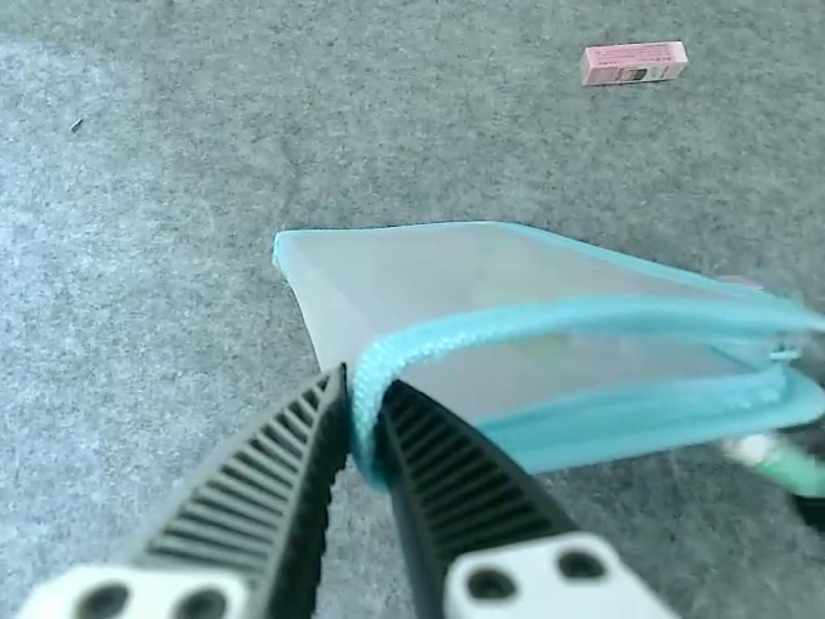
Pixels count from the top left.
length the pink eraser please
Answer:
Around 58 millimetres.
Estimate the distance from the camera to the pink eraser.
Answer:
Around 330 millimetres.
